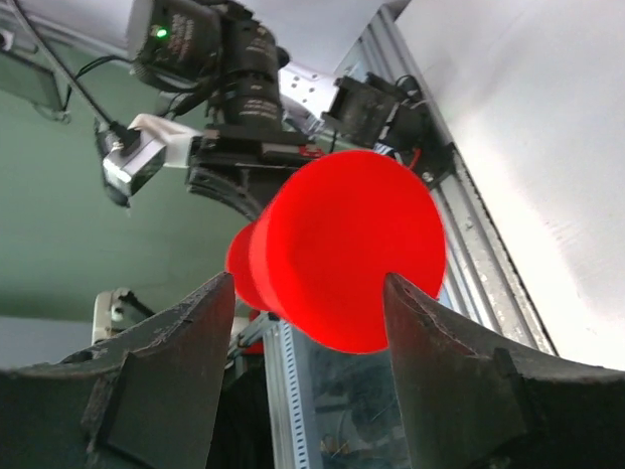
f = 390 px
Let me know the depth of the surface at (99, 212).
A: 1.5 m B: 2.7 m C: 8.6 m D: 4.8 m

A

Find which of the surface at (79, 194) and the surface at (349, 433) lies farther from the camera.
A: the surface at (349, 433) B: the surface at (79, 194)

B

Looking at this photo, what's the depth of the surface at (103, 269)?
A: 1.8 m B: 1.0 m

A

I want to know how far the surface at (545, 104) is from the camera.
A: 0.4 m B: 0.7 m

A

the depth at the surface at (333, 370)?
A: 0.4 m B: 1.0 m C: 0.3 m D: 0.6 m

D

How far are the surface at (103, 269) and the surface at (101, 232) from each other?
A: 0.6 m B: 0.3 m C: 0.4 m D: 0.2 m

B

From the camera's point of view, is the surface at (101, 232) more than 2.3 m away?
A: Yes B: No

B

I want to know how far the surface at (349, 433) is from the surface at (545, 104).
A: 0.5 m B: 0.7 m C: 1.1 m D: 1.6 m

A

